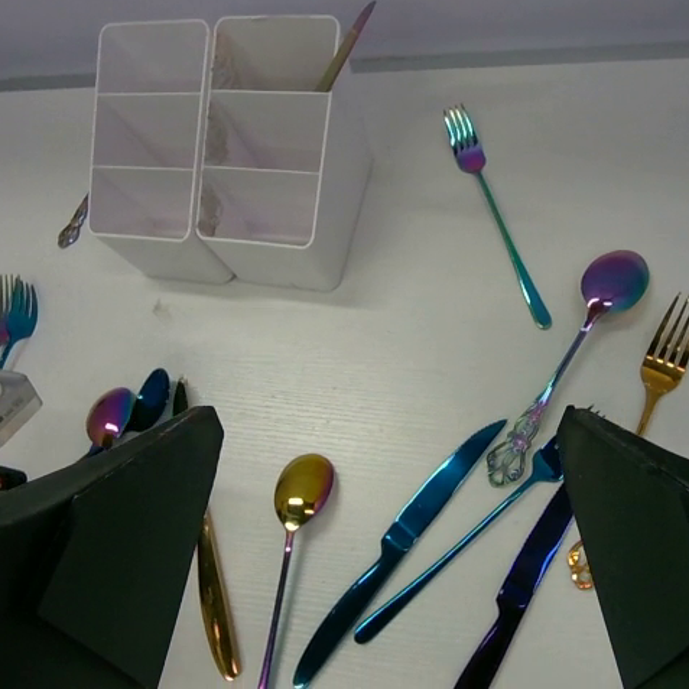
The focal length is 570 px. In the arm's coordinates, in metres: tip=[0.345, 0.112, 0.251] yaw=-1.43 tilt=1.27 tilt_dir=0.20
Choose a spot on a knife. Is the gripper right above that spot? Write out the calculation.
Knife: pixel (439, 487)
Where the gripper would land: (455, 521)
Error right in the image ≈ -0.010 m
Error up in the image ≈ 0.023 m
Image right, in the arm's axes = (cos(yaw), sin(yaw)) = (cos(-1.43), sin(-1.43)) = (0.140, -0.990)
Image up, in the arm's axes = (-sin(yaw), cos(yaw)) = (0.990, 0.140)
Move = error right × image right + error up × image up = -0.010 × (0.140, -0.990) + 0.023 × (0.990, 0.140) = (0.021, 0.013) m
Goal = tip + move = (0.345, 0.112) + (0.021, 0.013) = (0.366, 0.125) m
Distance to move = √(0.021² + 0.013²) = 0.025 m
Lined up (within 0.02 m)? 0.025 ≥ 0.02, so no
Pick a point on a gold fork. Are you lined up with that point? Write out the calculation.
Gold fork: pixel (673, 343)
Where the gripper would land: (455, 521)
Error right in the image ≈ 0.156 m
Error up in the image ≈ 0.114 m
Image right, in the arm's axes = (cos(yaw), sin(yaw)) = (cos(-1.43), sin(-1.43)) = (0.140, -0.990)
Image up, in the arm's axes = (-sin(yaw), cos(yaw)) = (0.990, 0.140)
Move = error right × image right + error up × image up = 0.156 × (0.140, -0.990) + 0.114 × (0.990, 0.140) = (0.135, -0.138) m
Goal = tip + move = (0.345, 0.112) + (0.135, -0.138) = (0.480, -0.026) m
Distance to move = √(0.135² + (-0.138)²) = 0.193 m
Lined up (within 0.02 m)? 0.193 ≥ 0.02, so no
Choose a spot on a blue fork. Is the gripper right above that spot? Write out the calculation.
Blue fork: pixel (462, 133)
Where the gripper would land: (455, 521)
Error right in the image ≈ 0.022 m
Error up in the image ≈ 0.316 m
Image right, in the arm's axes = (cos(yaw), sin(yaw)) = (cos(-1.43), sin(-1.43)) = (0.140, -0.990)
Image up, in the arm's axes = (-sin(yaw), cos(yaw)) = (0.990, 0.140)
Move = error right × image right + error up × image up = 0.022 × (0.140, -0.990) + 0.316 × (0.990, 0.140) = (0.316, 0.022) m
Goal = tip + move = (0.345, 0.112) + (0.316, 0.022) = (0.661, 0.134) m
Distance to move = √(0.316² + 0.022²) = 0.317 m
Lined up (within 0.02 m)? 0.317 ≥ 0.02, so no
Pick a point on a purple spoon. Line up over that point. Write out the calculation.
Purple spoon: pixel (616, 278)
Where the gripper would land: (455, 521)
Error right in the image ≈ 0.122 m
Error up in the image ≈ 0.161 m
Image right, in the arm's axes = (cos(yaw), sin(yaw)) = (cos(-1.43), sin(-1.43)) = (0.140, -0.990)
Image up, in the arm's axes = (-sin(yaw), cos(yaw)) = (0.990, 0.140)
Move = error right × image right + error up × image up = 0.122 × (0.140, -0.990) + 0.161 × (0.990, 0.140) = (0.176, -0.098) m
Goal = tip + move = (0.345, 0.112) + (0.176, -0.098) = (0.521, 0.014) m
Distance to move = √(0.176² + (-0.098)²) = 0.201 m
Already lined up (within 0.02 m)? 0.201 ≥ 0.02, so no
